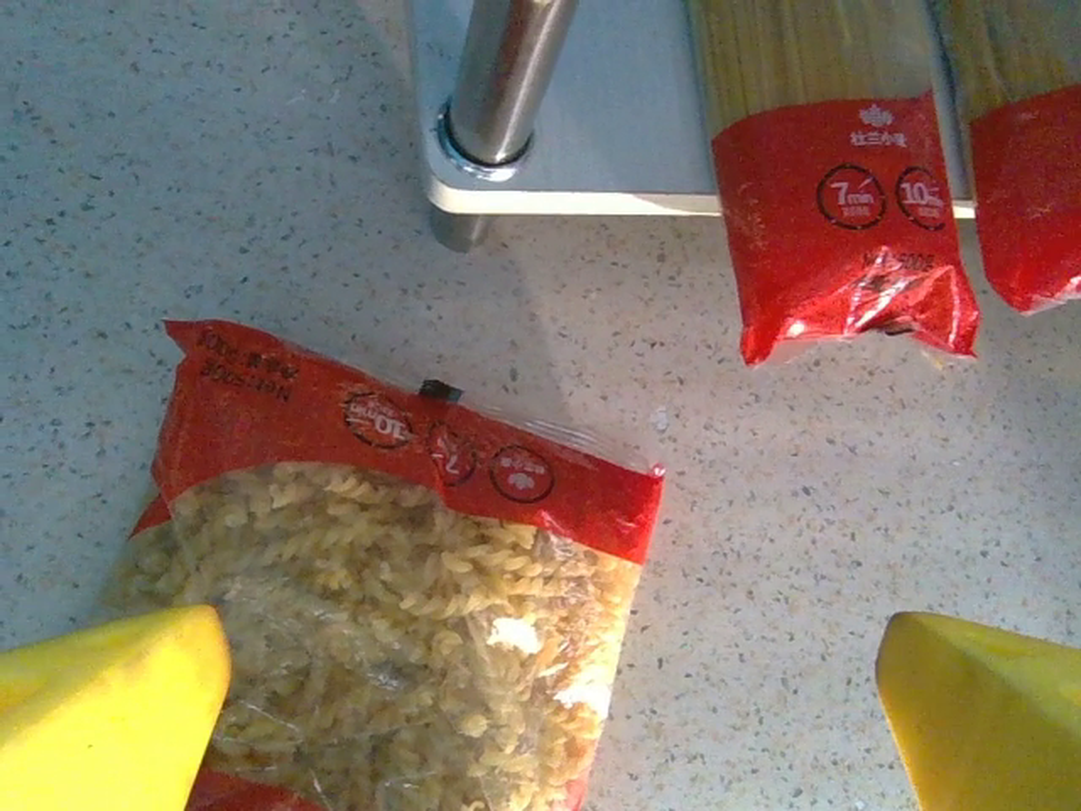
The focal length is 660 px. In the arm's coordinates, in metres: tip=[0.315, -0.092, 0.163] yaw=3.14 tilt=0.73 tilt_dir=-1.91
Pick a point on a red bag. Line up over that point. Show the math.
Red bag: pixel (391, 627)
Where the gripper would land: (447, 594)
Gap right in the image ≈ -0.015 m
Gap up in the image ≈ -0.009 m
Image right, in the arm's axes = (cos(yaw), sin(yaw)) = (cos(3.14), sin(3.14)) = (-1.000, 0.002)
Image up, in the arm's axes = (-sin(yaw), cos(yaw)) = (-0.002, -1.000)
Move = gap right × image right + gap up × image up = -0.015 × (-1.000, 0.002) + (-0.009) × (-0.002, -1.000) = (0.015, 0.009) m
New position = tip + move = (0.315, -0.092) + (0.015, 0.009) = (0.330, -0.083) m
Distance to move = √(0.015² + 0.009²) = 0.017 m
Already lined up (within 0.02 m)? 0.017 < 0.02, so yes
